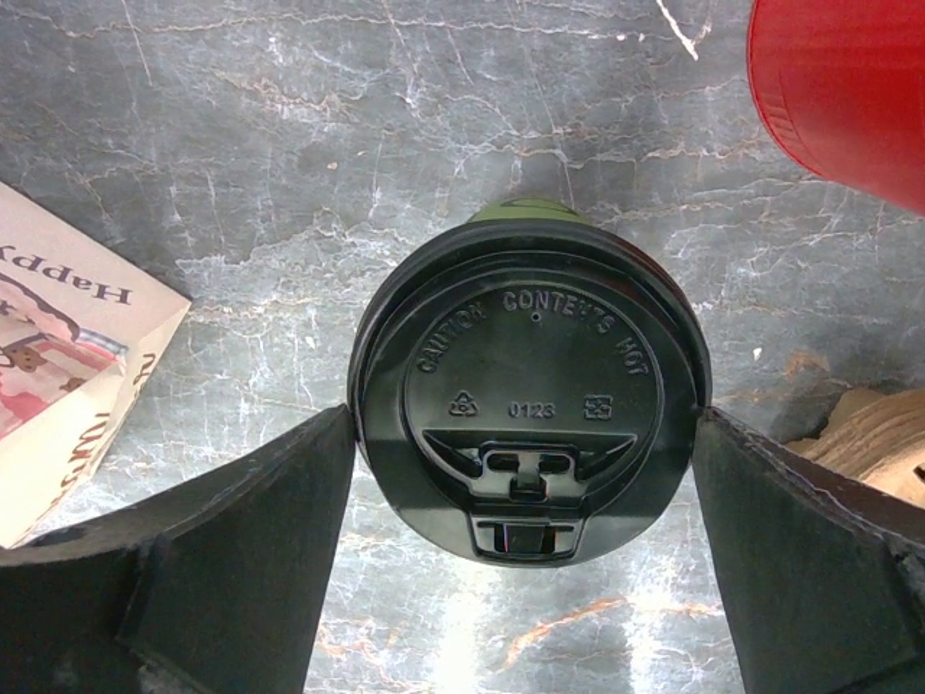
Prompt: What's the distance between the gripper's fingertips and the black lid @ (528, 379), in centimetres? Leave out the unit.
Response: 1.3

